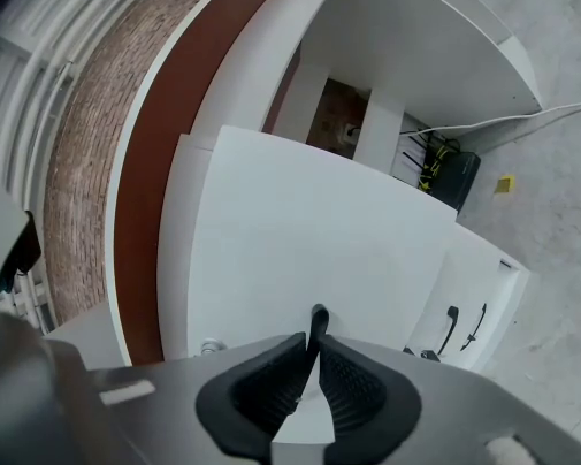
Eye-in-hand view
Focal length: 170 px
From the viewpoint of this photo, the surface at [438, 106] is 441 millimetres away.
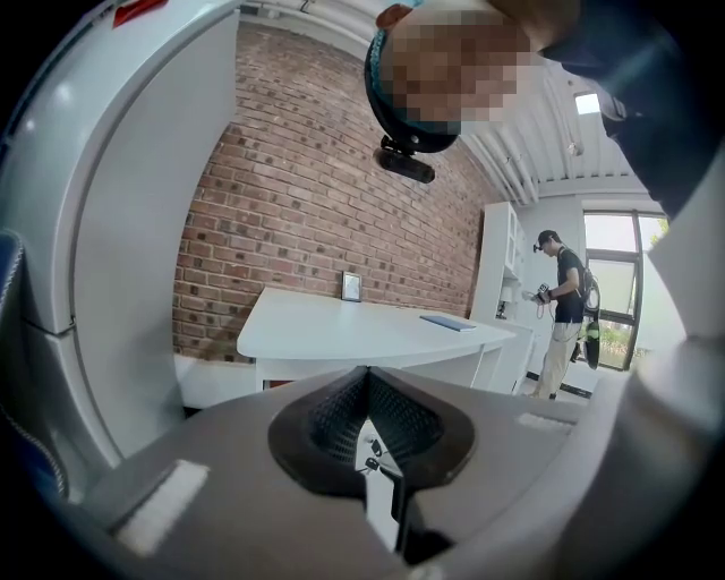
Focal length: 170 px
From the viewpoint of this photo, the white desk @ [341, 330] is 373 millimetres away.
